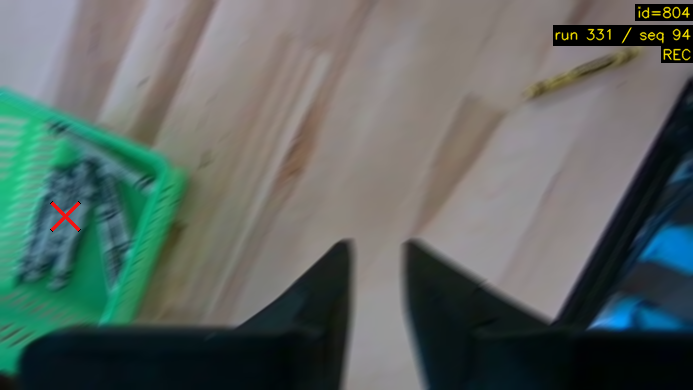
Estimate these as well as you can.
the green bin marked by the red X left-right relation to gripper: left
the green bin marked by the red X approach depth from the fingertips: 12.6 centimeters
